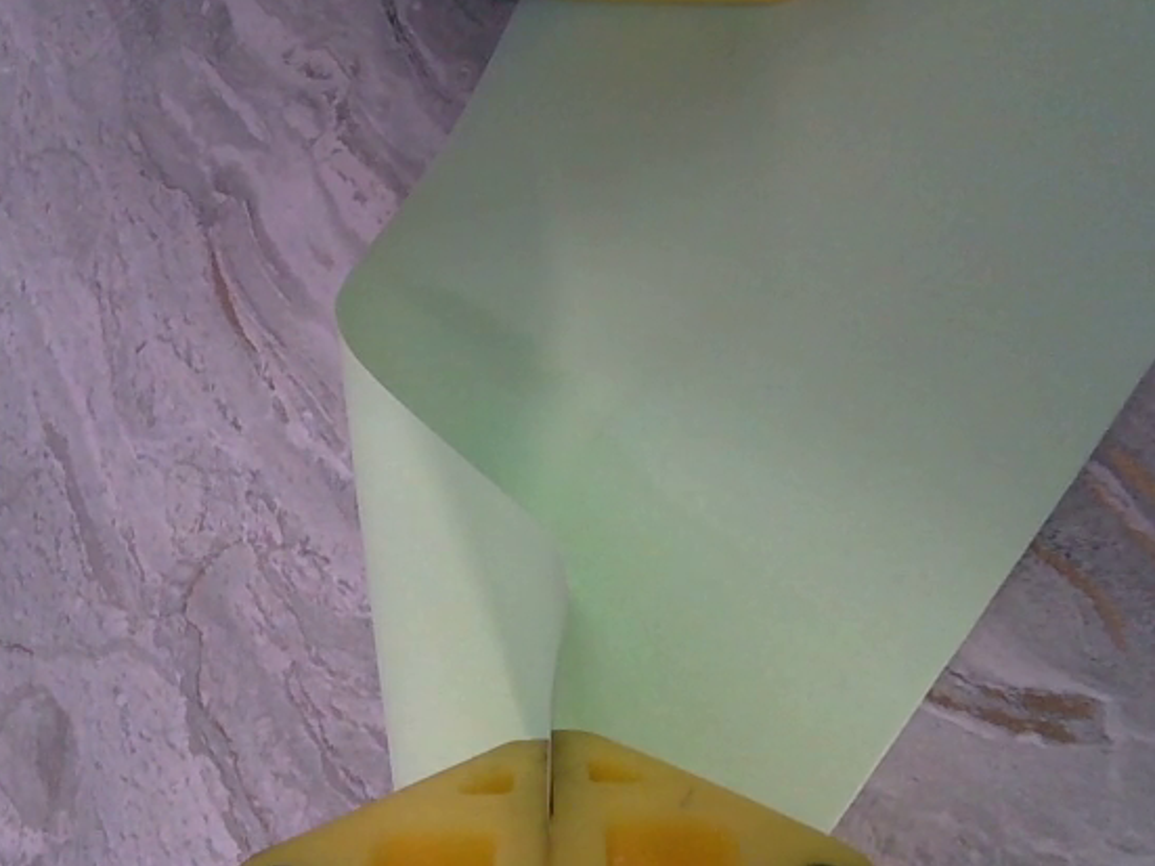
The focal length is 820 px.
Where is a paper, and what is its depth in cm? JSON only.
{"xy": [759, 311], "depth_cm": 10.5}
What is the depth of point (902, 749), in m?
0.096
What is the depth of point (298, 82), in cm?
14.7
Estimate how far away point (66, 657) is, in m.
0.170
